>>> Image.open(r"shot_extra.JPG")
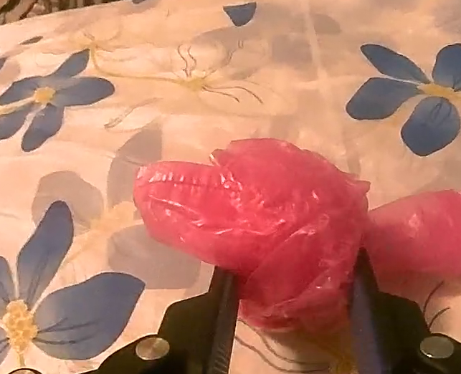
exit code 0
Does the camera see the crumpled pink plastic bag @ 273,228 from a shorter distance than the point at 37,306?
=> Yep.
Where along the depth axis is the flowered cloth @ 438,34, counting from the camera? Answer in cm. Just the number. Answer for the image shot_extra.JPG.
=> 26.1
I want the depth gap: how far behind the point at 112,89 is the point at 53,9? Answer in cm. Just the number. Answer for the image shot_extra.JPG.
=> 74.3
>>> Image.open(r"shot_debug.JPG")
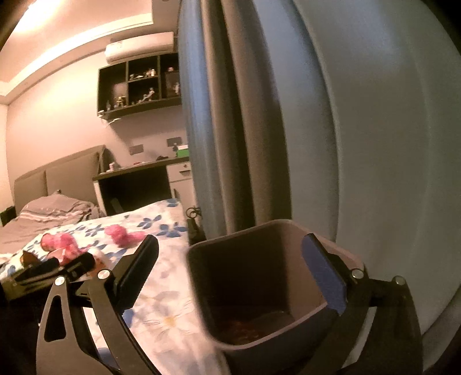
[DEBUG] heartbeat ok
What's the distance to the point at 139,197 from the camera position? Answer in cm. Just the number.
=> 163.7
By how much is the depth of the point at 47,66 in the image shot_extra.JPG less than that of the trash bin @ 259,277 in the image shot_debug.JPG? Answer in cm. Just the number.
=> 6.7
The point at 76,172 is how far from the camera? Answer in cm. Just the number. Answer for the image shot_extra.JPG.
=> 22.3
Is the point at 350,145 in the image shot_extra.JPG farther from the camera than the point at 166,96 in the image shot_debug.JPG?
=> Nope.
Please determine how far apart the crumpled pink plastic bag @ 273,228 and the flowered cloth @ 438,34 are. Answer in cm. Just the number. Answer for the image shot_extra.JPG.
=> 22.9
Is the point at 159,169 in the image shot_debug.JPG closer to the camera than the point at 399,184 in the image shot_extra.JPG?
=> Nope.
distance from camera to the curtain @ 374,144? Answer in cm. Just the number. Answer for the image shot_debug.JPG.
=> 15.2
